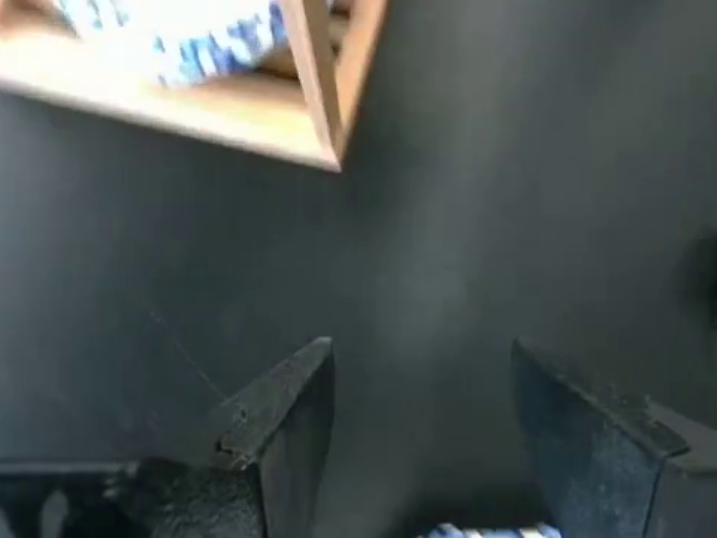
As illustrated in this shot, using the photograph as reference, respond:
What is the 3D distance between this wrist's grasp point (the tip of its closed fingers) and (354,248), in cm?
19.7

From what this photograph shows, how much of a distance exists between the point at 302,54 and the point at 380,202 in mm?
122

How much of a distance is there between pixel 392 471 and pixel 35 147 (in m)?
0.307

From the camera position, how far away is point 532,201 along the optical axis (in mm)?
300

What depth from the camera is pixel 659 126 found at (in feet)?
0.996

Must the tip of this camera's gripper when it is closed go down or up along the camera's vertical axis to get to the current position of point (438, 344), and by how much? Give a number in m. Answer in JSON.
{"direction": "down", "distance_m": 0.025}

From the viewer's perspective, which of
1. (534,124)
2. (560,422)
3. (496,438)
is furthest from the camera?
(534,124)

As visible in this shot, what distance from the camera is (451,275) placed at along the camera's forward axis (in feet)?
0.972

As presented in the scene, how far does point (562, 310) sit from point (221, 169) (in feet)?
0.758

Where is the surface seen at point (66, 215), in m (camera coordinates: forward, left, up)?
(0.315, 0.186, 0.034)

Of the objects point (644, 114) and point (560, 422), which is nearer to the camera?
point (560, 422)

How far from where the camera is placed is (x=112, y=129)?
1.057 ft

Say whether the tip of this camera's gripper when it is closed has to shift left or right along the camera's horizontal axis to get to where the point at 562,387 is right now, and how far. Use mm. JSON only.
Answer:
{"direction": "right", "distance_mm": 18}

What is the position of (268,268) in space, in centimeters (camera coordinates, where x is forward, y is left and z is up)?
(30.3, 5.6, 0.0)

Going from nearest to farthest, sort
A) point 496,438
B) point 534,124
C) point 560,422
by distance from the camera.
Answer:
point 560,422 → point 496,438 → point 534,124

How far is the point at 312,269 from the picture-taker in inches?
11.87

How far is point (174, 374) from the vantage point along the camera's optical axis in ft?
0.973

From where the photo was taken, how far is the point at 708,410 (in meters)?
0.276

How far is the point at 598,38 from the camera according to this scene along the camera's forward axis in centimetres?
31.5

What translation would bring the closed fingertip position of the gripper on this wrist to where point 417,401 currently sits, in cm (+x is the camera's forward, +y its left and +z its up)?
(17.8, -2.0, -5.9)

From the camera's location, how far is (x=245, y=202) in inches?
12.22

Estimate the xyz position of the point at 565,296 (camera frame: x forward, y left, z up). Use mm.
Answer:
(291, -127, -17)

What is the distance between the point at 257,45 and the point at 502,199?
0.562ft

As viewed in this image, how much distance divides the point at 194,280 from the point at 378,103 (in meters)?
0.162

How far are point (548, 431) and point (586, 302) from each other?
9.12 inches

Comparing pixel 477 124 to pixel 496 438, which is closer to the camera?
pixel 496 438
